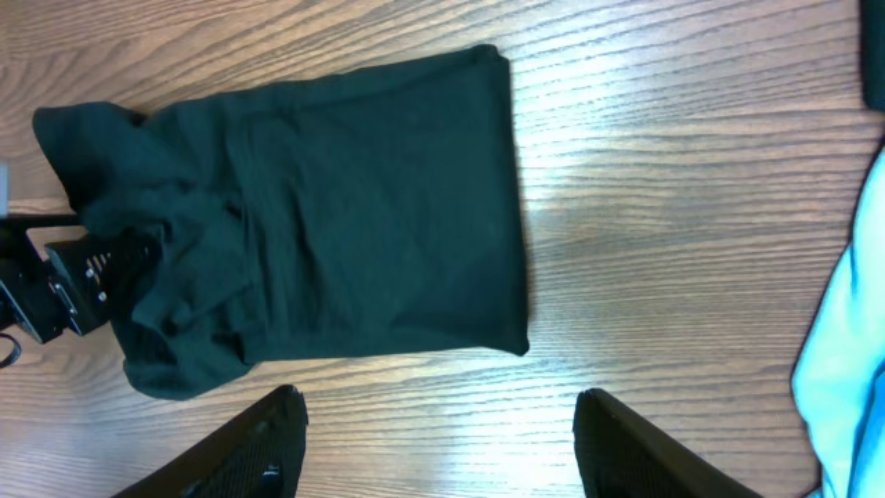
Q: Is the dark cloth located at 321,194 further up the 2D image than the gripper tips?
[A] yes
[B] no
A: A
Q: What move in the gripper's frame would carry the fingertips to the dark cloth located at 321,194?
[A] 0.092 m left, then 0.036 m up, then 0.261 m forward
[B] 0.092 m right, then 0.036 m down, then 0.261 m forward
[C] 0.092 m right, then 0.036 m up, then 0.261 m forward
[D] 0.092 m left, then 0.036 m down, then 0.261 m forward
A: D
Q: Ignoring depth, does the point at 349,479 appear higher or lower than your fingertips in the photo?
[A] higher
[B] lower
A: B
